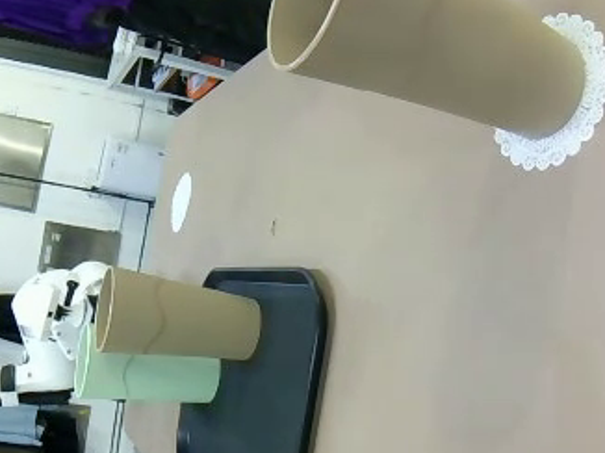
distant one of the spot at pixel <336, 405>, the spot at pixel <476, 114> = The spot at pixel <336, 405>
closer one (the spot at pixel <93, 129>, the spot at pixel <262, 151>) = The spot at pixel <262, 151>
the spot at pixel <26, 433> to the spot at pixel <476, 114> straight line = 420.6 cm
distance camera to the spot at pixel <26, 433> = 388.2 cm
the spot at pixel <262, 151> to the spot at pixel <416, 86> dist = 47.0 cm
